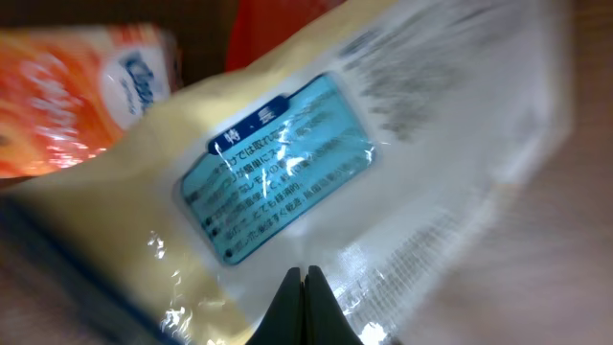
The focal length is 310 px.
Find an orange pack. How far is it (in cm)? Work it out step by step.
Location: (86, 76)
Edges: (84, 27), (89, 157)
Size in the image = sqrt((89 - 84)**2 + (157 - 27)**2) = 130 px
Actual size ~ 4.9 cm
Depth = focal length * actual size / size in the image = 310 * 4.9 / 130 = 11.7 cm
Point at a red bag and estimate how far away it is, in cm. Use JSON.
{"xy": [271, 19], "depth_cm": 14.5}
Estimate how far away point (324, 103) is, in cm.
15.7
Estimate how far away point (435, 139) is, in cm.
18.0
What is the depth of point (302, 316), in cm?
7.4
